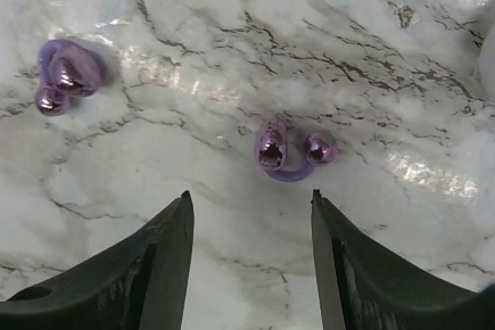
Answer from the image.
Operator: quick check: the glossy purple earbud seen at (x=69, y=73) left or right of the tool tip
Robot: left
Operator: What forward distance along the approach axis separates the fingertips from the glossy purple earbud seen at (x=69, y=73)?
Robot: about 4.1 centimetres
